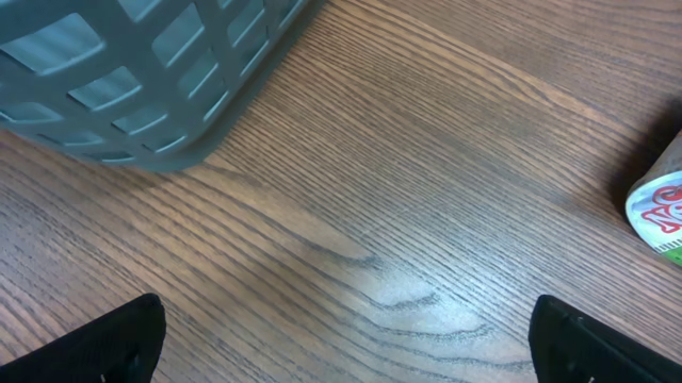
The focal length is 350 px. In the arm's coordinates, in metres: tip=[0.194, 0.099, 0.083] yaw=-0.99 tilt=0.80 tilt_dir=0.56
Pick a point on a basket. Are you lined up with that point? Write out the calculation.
Basket: pixel (160, 60)
Going straight down, the gripper lands at: (336, 314)
Error right in the image: about -0.065 m
Error up in the image: about 0.087 m
Image right, in the arm's axes = (cos(yaw), sin(yaw)) = (cos(-0.99), sin(-0.99)) = (0.549, -0.836)
Image up, in the arm's axes = (-sin(yaw), cos(yaw)) = (0.836, 0.549)
Move = error right * image right + error up * image up = -0.065 * (0.549, -0.836) + 0.087 * (0.836, 0.549) = (0.037, 0.102) m
Target = tip + move = (0.194, 0.099) + (0.037, 0.102) = (0.231, 0.201) m
Distance to move = sqrt(0.037^2 + 0.102^2) = 0.109 m
Lined up (within 0.02 m)? 0.109 >= 0.02, so no
